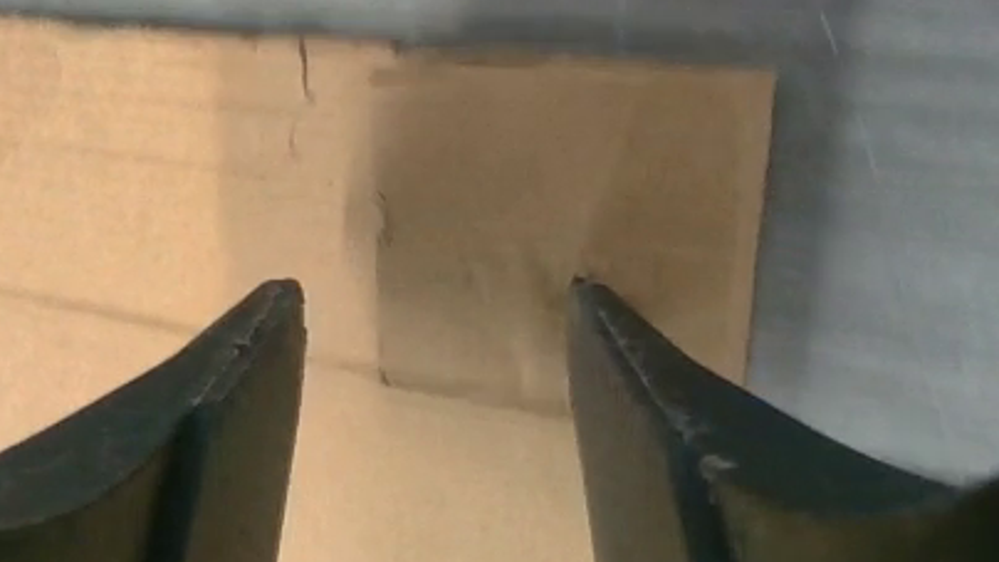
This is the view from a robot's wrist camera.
the sheet at (38,144) L/R of the fingertips = Left
the sheet at (38,144) ahead of fingertips along the approach axis = 48mm
